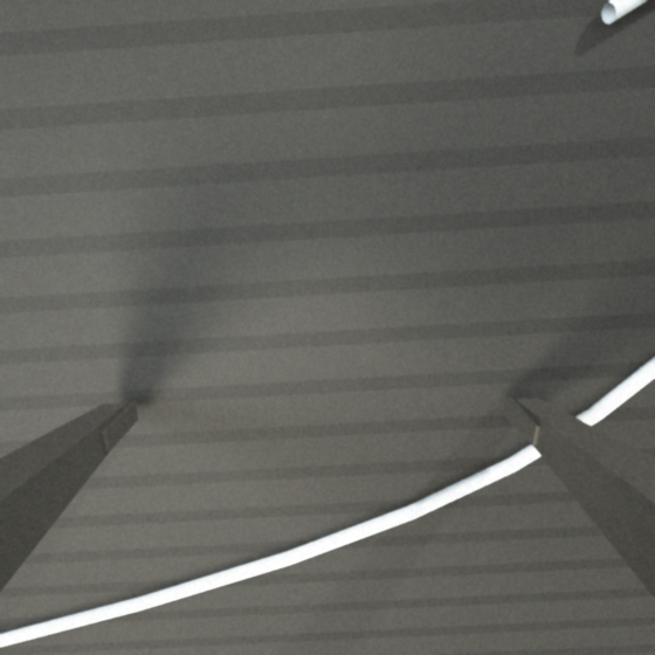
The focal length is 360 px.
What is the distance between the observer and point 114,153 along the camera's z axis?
0.270ft

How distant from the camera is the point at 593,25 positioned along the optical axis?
76 millimetres

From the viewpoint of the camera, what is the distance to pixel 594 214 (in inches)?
3.41

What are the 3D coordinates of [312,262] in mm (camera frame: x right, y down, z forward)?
(-4, -16, 90)

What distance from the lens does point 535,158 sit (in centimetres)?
8.3

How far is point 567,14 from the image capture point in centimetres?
7.5

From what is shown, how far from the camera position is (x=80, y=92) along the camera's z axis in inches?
3.10

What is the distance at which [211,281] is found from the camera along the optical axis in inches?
3.58

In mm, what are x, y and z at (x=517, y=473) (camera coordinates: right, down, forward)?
(57, 44, 108)

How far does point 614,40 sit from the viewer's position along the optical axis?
0.076 metres

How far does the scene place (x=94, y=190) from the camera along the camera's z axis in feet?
0.278
